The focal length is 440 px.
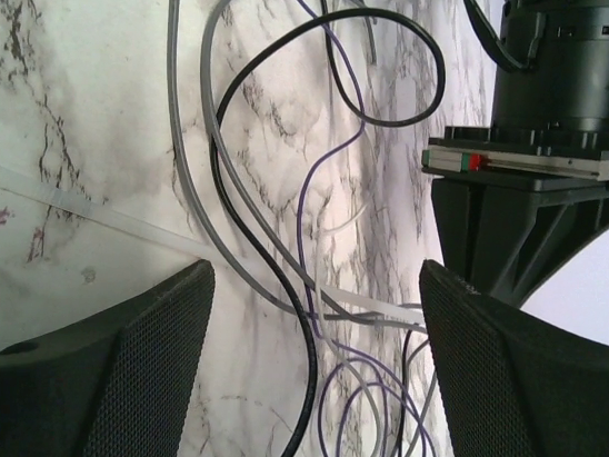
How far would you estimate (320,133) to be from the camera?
0.723 ft

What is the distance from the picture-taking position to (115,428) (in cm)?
7.8

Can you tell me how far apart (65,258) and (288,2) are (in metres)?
0.150

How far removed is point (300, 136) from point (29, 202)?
0.123m

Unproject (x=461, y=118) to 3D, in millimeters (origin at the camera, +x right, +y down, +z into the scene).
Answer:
(165, -115, 447)

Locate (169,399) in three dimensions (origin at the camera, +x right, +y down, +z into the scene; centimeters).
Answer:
(-3.2, 4.0, 10.4)

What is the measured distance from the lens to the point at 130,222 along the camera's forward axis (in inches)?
5.22

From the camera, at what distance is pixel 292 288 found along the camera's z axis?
0.624ft

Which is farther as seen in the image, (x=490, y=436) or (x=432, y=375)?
(x=432, y=375)

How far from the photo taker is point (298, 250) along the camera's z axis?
0.203m

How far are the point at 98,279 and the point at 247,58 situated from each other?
0.104 m

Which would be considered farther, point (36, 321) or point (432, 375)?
point (432, 375)

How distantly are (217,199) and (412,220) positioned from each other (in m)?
0.198

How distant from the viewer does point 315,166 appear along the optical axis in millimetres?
216

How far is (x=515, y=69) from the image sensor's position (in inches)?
6.78

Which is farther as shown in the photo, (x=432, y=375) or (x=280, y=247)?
(x=432, y=375)

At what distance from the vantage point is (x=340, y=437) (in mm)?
231

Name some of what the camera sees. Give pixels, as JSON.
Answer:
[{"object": "wires", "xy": [278, 275]}, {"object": "pale tie", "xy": [100, 215]}]
